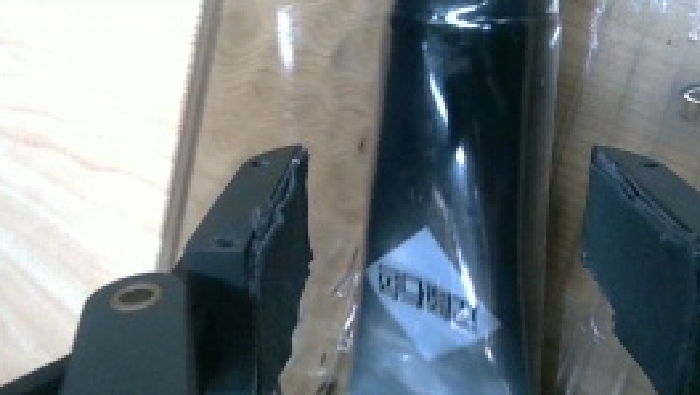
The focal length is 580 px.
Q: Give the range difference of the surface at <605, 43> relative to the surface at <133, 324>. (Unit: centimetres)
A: 6.8 cm.
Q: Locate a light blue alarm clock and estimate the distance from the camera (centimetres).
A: No light blue alarm clock in view.
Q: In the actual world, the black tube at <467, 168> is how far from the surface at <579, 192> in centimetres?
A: 3.7 cm.
